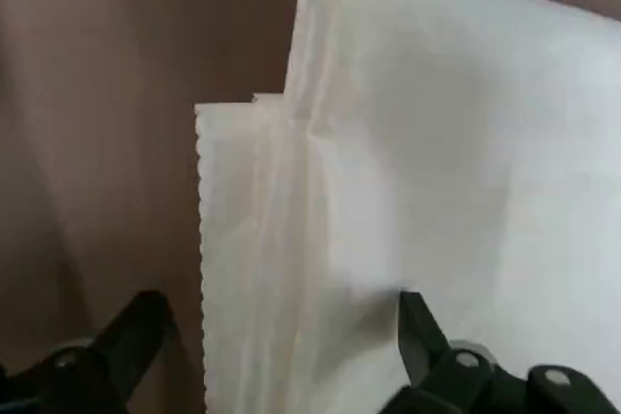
- Estimate the sideways and vertical offset of the fabric at (445,153) from the gripper's line of sight. Roughly is fine. Answer in a sentence.
- Pointing the fingers straight at the fabric at (445,153) calls for a shift of 6 cm right and 5 cm up.
